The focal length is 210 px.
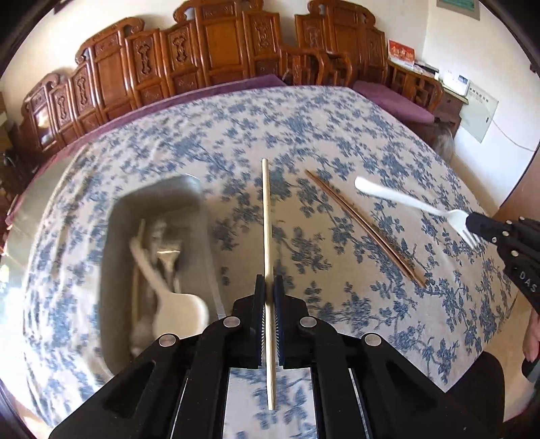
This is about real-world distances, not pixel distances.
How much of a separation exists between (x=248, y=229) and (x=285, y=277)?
72 millimetres

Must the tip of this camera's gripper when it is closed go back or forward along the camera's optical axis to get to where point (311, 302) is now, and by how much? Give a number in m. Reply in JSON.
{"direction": "forward", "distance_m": 0.059}

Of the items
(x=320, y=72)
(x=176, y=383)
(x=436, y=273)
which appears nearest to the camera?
(x=176, y=383)

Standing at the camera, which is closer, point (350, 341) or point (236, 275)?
point (350, 341)

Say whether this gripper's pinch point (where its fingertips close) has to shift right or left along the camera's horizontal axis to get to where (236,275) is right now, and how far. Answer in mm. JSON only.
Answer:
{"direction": "left", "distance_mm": 34}

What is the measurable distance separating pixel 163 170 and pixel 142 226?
12.2cm

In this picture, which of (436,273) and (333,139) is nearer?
(436,273)

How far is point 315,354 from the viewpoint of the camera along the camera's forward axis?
62 millimetres

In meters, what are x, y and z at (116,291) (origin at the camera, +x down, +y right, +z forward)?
(0.065, -0.160, 0.167)

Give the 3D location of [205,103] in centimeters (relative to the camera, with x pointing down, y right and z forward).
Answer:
(-35.8, -18.2, 49.2)

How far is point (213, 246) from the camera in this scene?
229mm

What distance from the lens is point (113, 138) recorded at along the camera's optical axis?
1.437 ft

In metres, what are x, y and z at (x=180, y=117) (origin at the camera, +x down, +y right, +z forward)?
(-0.294, -0.232, 0.450)

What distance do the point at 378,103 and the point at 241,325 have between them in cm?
104.0

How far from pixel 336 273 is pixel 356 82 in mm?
1287

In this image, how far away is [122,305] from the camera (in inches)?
6.63

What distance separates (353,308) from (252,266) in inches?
4.45

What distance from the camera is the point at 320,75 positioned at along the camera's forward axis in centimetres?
61.0

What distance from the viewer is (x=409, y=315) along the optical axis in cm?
17.2

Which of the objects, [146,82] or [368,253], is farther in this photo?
[146,82]

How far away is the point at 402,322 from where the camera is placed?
0.555ft

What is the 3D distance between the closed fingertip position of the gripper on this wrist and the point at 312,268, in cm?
9.2

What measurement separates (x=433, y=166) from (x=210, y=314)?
1.579 ft

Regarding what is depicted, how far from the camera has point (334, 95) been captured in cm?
52.4

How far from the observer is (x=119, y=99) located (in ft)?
2.699

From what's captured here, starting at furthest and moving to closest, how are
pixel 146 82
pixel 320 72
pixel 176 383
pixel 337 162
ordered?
pixel 146 82
pixel 320 72
pixel 337 162
pixel 176 383

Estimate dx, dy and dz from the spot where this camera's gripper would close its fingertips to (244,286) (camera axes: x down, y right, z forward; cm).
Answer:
(2.2, -2.5, 7.1)
